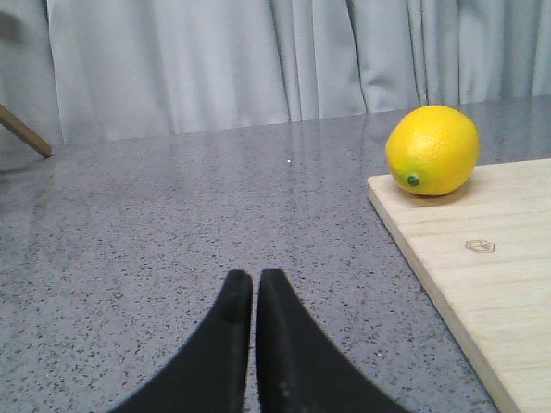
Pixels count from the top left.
Is the separation between the lemon and the tool tip below 470 millimeters?
Yes
